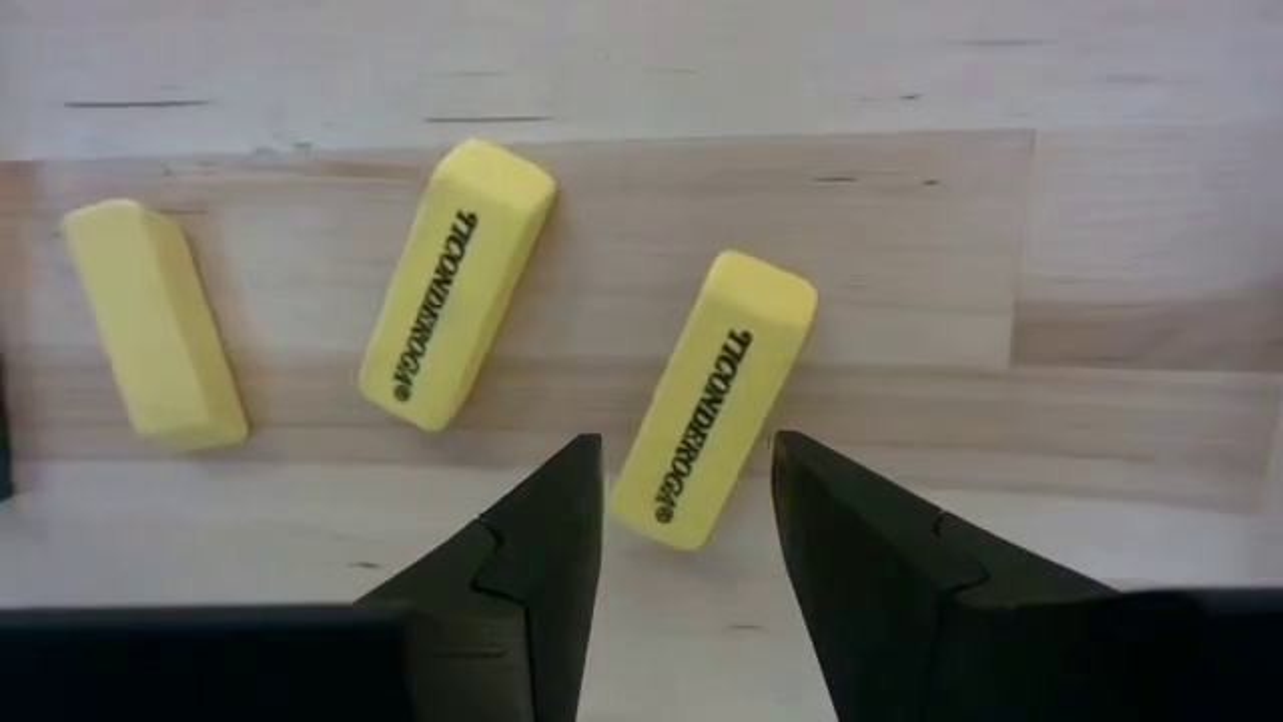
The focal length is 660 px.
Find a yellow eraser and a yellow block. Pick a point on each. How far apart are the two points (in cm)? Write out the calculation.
Yellow eraser: pixel (488, 197), depth: about 12.5 cm
Yellow block: pixel (131, 253), depth: about 14.1 cm
Difference in the image plane: about 8.2 cm
Depth difference = 14.1 - 12.5 = 1.6 cm
Total distance = sqrt(difference in the image plane^2 + depth difference^2) = sqrt(8.2^2 + 1.6^2) = 8.4 cm
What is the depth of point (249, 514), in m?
0.164
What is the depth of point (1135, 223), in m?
0.118
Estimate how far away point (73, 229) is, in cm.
14.1
